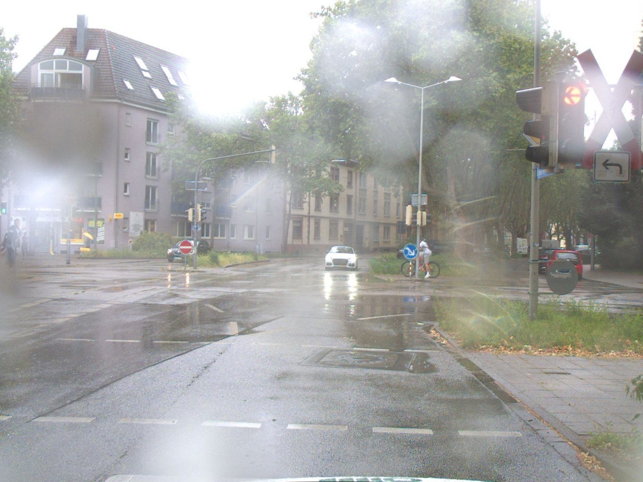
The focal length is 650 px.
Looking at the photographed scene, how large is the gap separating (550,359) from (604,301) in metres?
3.39

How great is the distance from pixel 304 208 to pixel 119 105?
28057 mm

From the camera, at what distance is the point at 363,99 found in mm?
34159

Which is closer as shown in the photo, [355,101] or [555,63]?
[555,63]

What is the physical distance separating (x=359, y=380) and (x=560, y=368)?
1981cm

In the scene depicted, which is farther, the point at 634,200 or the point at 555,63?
the point at 634,200

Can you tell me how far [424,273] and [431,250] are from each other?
331 centimetres

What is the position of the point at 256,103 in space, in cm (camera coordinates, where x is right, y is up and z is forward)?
(-578, 1169, 5778)

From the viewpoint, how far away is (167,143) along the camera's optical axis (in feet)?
190

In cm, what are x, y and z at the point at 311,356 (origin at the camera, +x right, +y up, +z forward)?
(-12, -141, 835)

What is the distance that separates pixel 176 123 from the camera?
55421 mm

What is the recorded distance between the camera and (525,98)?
7109mm

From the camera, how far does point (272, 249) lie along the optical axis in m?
71.5

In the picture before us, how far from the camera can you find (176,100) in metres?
59.5

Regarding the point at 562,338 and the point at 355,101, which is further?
the point at 355,101

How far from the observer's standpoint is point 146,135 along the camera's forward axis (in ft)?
183

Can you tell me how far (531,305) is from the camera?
37.8 ft

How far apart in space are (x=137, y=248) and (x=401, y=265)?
23930 mm

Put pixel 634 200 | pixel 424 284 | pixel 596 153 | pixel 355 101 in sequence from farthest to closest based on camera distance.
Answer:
pixel 634 200
pixel 355 101
pixel 424 284
pixel 596 153

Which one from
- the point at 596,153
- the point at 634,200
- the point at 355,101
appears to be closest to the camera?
the point at 596,153

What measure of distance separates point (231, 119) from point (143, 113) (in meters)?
8.54

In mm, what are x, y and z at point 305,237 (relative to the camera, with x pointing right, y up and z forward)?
(-1854, 416, 76698)

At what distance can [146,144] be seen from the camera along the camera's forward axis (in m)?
55.7
